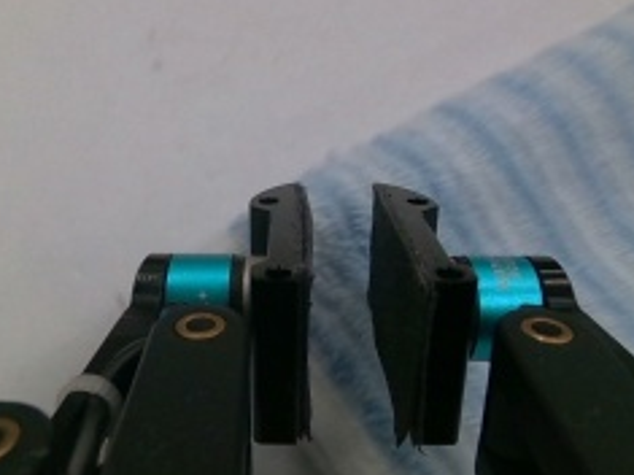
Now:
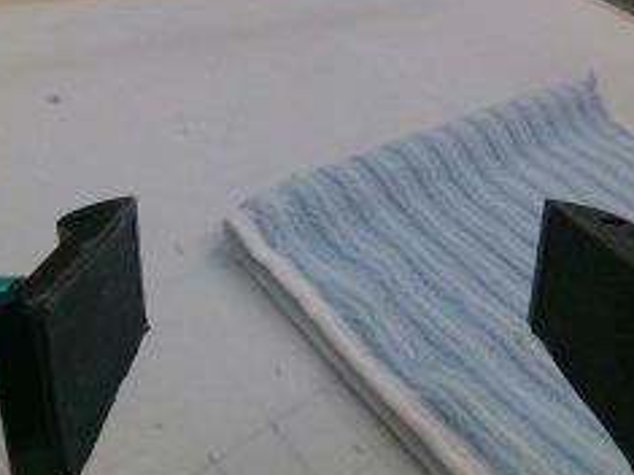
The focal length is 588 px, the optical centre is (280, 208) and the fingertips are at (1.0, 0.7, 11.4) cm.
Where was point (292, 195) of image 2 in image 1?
[328, 194]
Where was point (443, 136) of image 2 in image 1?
[608, 47]
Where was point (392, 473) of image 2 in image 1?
out of view
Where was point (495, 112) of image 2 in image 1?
out of view
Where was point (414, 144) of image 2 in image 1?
[554, 70]
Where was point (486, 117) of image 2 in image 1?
out of view
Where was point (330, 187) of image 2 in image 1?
[401, 172]
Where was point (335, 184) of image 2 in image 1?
[411, 165]
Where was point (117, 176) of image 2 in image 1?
[39, 160]
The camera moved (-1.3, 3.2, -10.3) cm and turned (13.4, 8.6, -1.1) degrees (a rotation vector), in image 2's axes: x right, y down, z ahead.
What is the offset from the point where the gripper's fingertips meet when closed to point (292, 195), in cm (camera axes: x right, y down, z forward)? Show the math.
Match in image 1: (328, 194)
Lens distortion: small
Without the rotation = (328, 194) rotated by (-13.4, -8.6, 1.1) degrees = (238, 334)
Disparity in y = 334 − 195 = 139 px
Pixels from centre = 334 − 208 = 126 px
Depth = (focal length × move down − pixels from centre × move ahead) ÷ disparity = (588 × 3.2 − 126 × (-10.3)) ÷ 139 = (1881.6 − (-1297.8)) ÷ 139 = 3179.4 ÷ 139 = 22.9 cm
Right of the camera = (x − centre x) × depth ÷ focal length = (292 − 280) × 22.9 ÷ 588 = 0.5 cm
Down from the camera = (y − centre y) × depth ÷ focal length = (195 − 208) × 22.9 ÷ 588 = -0.5 cm
Offset = (right, down, depth) − fingertips = (0.5, -0.5, 22.9) − (1.0, 0.7, 11.4) = (-0.5, -1.2, 11.5) cm
If I closed now, would that point be between the fingertips? no
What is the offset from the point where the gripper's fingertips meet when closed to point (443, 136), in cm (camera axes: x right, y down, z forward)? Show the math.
Match in image 1: (608, 47)
Lens distortion: small
Without the rotation = (608, 47) rotated by (-13.4, -8.6, 1.1) degrees = (493, 199)
Disparity in y = 199 − 136 = 63 px
Pixels from centre = 199 − 208 = -9 px
Depth = (focal length × move down − pixels from centre × move ahead) ÷ disparity = (588 × 3.2 − (-9) × (-10.3)) ÷ 63 = (1881.6 − 92.7) ÷ 63 = 1788.9 ÷ 63 = 28.4 cm
Right of the camera = (x − centre x) × depth ÷ focal length = (443 − 280) × 28.4 ÷ 588 = 7.9 cm
Down from the camera = (y − centre y) × depth ÷ focal length = (136 − 208) × 28.4 ÷ 588 = -3.5 cm
Offset = (right, down, depth) − fingertips = (7.9, -3.5, 28.4) − (1.0, 0.7, 11.4) = (6.9, -4.2, 17.0) cm
If I closed now, would that point be between the fingertips? no
